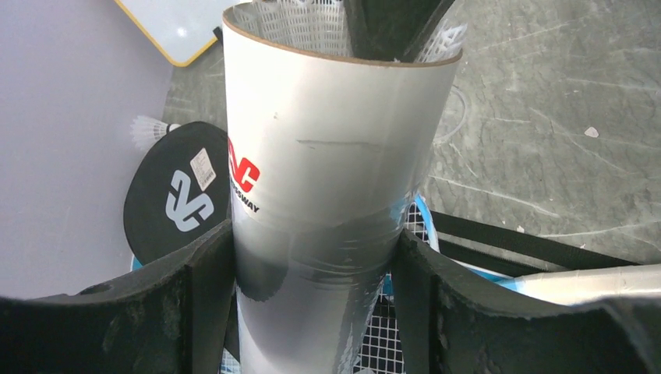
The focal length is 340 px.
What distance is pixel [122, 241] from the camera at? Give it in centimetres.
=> 55 centimetres
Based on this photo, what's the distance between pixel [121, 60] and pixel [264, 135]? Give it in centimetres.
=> 63 centimetres
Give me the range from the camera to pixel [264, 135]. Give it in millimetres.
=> 83 millimetres
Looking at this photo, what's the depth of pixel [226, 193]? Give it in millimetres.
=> 458 millimetres
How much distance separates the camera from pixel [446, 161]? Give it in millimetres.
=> 353 millimetres
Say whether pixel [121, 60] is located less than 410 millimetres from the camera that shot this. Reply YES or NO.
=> NO
